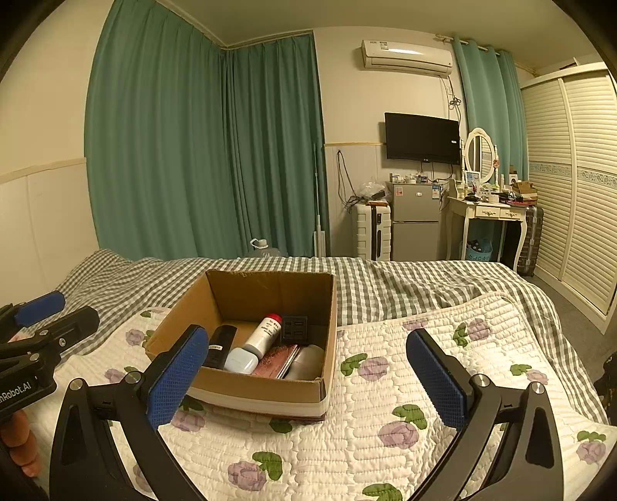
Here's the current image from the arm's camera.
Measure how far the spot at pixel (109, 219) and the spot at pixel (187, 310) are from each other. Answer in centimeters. 101.8 cm.
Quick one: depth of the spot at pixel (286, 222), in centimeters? 235.8 cm.
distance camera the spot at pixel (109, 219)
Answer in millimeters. 874 mm.
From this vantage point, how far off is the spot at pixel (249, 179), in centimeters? 224.5 cm.
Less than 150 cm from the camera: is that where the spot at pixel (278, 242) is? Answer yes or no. No.
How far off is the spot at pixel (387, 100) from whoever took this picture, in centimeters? 174.8 cm.
